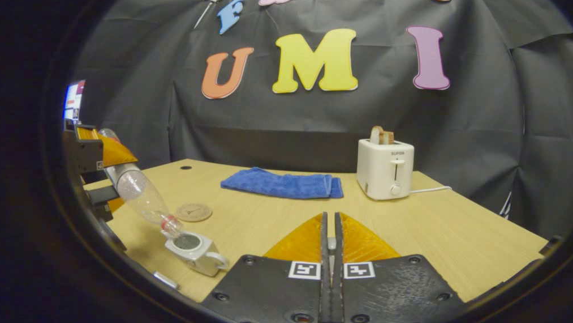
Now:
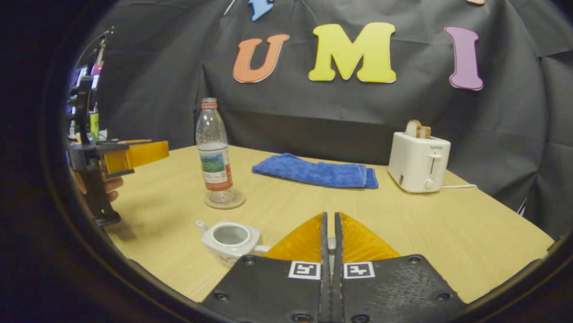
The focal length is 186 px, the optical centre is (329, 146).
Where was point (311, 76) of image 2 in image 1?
[275, 89]
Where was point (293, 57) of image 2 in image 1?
[258, 70]
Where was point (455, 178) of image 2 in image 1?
[428, 181]
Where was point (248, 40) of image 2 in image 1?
[215, 55]
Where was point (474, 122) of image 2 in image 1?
[443, 122]
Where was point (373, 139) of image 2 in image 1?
[338, 147]
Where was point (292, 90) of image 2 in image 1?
[258, 103]
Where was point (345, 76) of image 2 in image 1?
[307, 87]
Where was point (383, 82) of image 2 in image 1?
[345, 90]
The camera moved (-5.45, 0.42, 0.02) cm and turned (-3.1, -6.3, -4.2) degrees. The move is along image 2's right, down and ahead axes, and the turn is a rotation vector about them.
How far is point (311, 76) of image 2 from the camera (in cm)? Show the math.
Same point in image 1: (275, 89)
Lens distortion: too large to triangulate
Estimated depth ≈ 77.6 cm
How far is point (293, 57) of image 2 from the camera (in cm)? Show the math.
Same point in image 1: (258, 70)
Lens distortion: too large to triangulate
Estimated depth ≈ 79.0 cm
